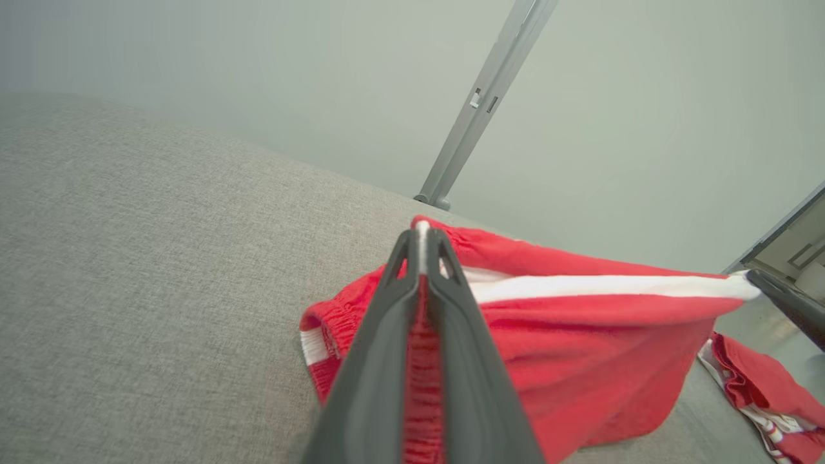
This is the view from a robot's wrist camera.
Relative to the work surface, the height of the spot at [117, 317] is 0.0 inches.
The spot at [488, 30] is 8.5 inches above the work surface.
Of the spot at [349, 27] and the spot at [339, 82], the spot at [339, 82] is lower.
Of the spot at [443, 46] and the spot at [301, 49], the spot at [443, 46] is higher.
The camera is 7.3 inches above the work surface.
